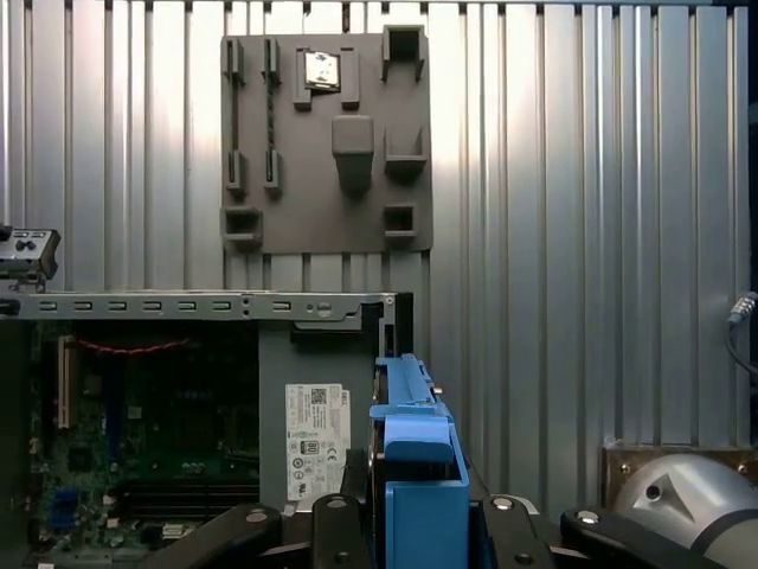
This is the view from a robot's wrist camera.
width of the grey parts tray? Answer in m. 0.199
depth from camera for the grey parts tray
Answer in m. 0.462
